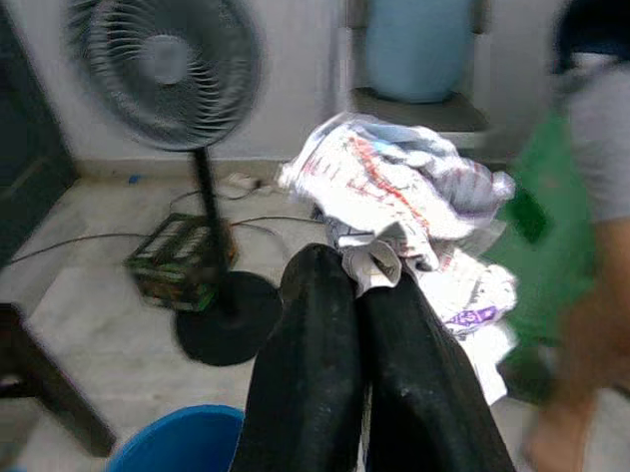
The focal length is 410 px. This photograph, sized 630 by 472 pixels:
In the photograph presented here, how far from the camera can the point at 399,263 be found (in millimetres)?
74

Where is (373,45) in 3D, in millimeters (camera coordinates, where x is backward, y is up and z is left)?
(-1104, 521, -161)

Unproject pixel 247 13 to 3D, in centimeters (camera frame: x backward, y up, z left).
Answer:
(-53.2, 29.4, 9.0)

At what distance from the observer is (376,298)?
68 millimetres

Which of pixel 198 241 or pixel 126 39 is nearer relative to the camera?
pixel 126 39

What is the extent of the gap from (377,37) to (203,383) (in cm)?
97.7

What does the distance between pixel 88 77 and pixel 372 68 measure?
2.604 feet

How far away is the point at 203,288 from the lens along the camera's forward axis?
101.2 cm

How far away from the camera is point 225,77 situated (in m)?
0.572

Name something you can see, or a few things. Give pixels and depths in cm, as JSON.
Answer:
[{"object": "crumpled wrapper", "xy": [400, 190], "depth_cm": 8.7}]

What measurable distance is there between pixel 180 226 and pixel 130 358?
34.8 centimetres

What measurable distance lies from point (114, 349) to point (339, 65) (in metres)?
0.957

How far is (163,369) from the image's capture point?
93.1 centimetres

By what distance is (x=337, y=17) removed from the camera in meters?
1.189

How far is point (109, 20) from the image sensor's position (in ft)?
1.681

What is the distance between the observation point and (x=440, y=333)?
65 millimetres

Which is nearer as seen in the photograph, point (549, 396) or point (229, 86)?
point (229, 86)

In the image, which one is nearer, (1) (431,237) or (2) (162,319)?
(1) (431,237)
